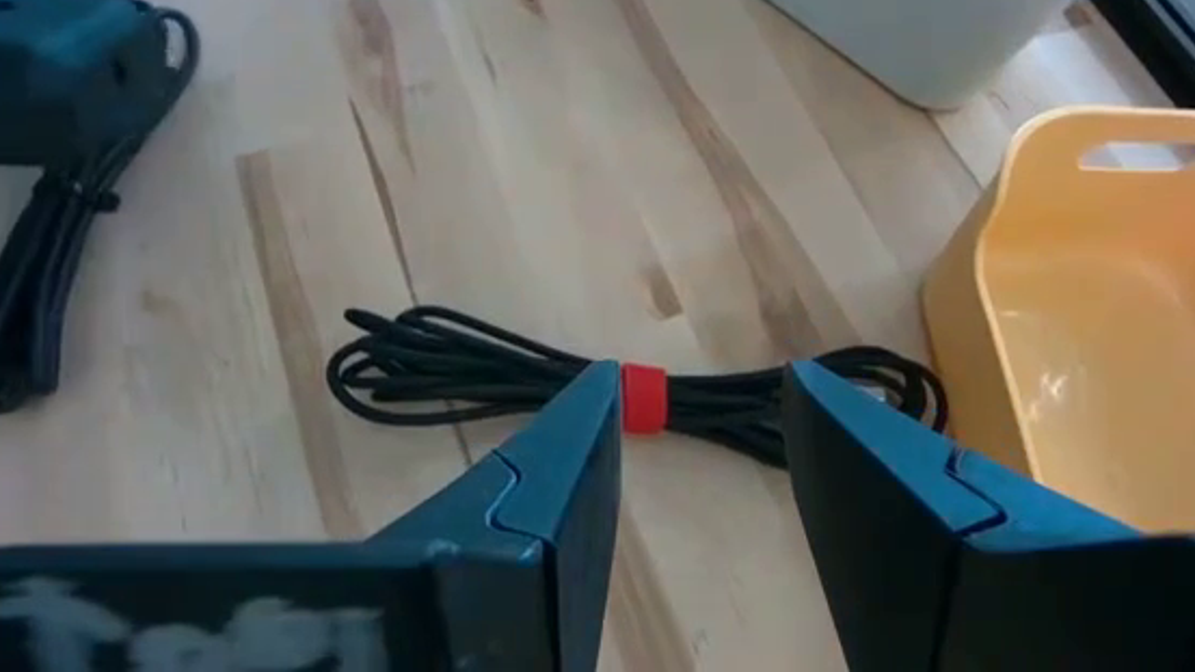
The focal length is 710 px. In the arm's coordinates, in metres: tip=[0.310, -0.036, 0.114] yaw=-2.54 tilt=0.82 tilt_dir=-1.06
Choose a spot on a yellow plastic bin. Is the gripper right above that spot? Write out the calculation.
Yellow plastic bin: at (1137, 290)
Going straight down, the gripper lands at: (645, 510)
Offset right in the image ~ 0.200 m
Offset up in the image ~ 0.088 m
Image right, in the arm's axes = (cos(yaw), sin(yaw)) = (cos(-2.54), sin(-2.54)) = (-0.824, -0.566)
Image up, in the arm's axes = (-sin(yaw), cos(yaw)) = (0.566, -0.824)
Move = offset right * image right + offset up * image up = 0.200 * (-0.824, -0.566) + 0.088 * (0.566, -0.824) = (-0.115, -0.186) m
Goal = tip + move = (0.310, -0.036) + (-0.115, -0.186) = (0.195, -0.222) m
Length of the move = sqrt((-0.115)**2 + (-0.186)**2) = 0.219 m
Lined up (within 0.02 m)? 0.219 >= 0.02, so no
